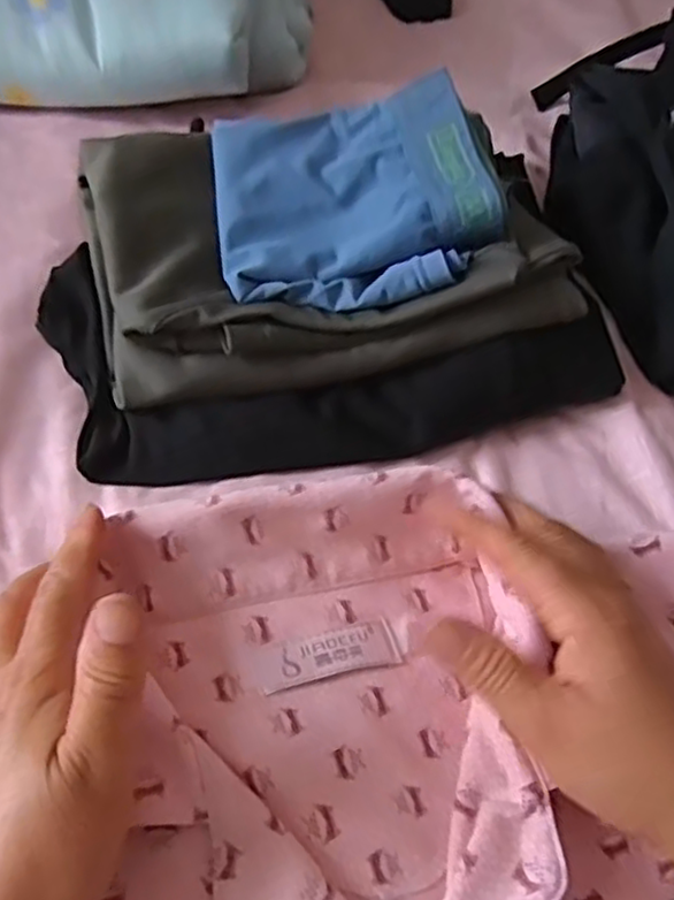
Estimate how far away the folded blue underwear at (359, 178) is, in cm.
39.8
